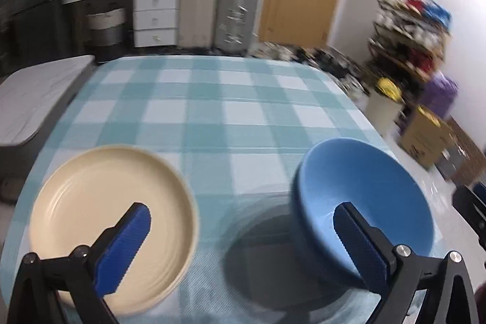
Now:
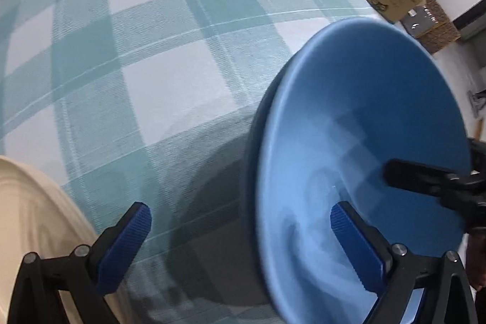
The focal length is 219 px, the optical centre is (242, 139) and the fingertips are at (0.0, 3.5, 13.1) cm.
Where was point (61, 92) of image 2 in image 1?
[188, 150]
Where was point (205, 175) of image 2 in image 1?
[265, 216]
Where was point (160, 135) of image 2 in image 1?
[245, 191]
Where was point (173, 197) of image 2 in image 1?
[242, 222]
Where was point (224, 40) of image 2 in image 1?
[288, 157]
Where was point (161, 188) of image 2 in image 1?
[237, 216]
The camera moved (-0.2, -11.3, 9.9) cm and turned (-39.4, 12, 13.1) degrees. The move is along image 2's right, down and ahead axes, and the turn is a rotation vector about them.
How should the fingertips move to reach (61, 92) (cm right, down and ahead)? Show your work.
Match in image 1: (188, 150)
Lens distortion: too large to triangulate
Estimated depth: about 13.6 cm
Right of the camera: about -15.3 cm
Down from the camera: about -4.0 cm
Offset = (right, down, depth) - fingertips = (-15.3, -4.0, 13.6) - (0.0, 3.5, 13.1) = (-15.3, -7.5, 0.5) cm
Between the fingers? no
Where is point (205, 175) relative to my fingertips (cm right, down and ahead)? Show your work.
Match in image 1: (265, 216)
Lens distortion: small
With the camera's turn undone = (265, 216) rotated by (39.4, -12, -13.1) degrees = (216, 58)
Parallax in y = 58 - 175 = -117 px
Pixels from centre = 58 - 139 = -81 px
Depth = (focal length * move down - pixels from centre * move ahead) / parallax = (219 * (-11.3) - (-81) * 9.9) / (-117) = (-2474.7 - (-801.9)) / (-117) = -1672.8 / (-117) = 14.3 cm
Right of the camera = (x - centre x) * depth / focal length = (205 - 242) * 14.3 / 219 = -2.4 cm
Down from the camera = (y - centre y) * depth / focal length = (175 - 139) * 14.3 / 219 = 2.4 cm
Offset = (right, down, depth) - fingertips = (-2.4, 2.4, 14.3) - (0.0, 3.5, 13.1) = (-2.4, -1.1, 1.2) cm
Between the fingers? no
